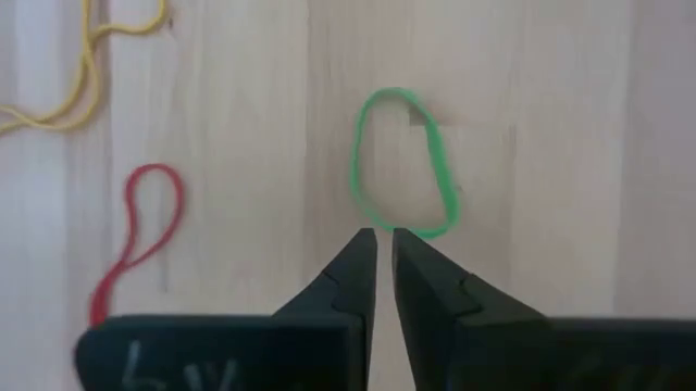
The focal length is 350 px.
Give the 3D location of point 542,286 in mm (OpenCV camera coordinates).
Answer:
(88, 40, 157)

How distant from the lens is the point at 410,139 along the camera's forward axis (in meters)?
0.158

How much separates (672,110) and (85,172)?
26.7cm

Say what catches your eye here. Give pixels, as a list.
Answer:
- red band (138,235)
- tangled yellow band (87,47)

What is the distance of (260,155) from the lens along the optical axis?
0.532ft

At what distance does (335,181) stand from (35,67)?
0.501ft

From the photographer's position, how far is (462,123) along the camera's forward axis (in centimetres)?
15.7

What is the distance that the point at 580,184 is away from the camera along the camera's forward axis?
155mm

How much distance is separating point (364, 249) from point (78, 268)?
156 millimetres

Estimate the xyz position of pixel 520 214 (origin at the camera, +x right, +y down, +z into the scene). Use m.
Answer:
(0.078, 0.008, 0.157)

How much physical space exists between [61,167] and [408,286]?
17.5 centimetres

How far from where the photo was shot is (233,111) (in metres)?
0.162

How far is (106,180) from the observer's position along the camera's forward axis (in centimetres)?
16.7

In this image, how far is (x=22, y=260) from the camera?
170 millimetres

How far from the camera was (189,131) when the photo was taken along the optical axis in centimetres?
16.4
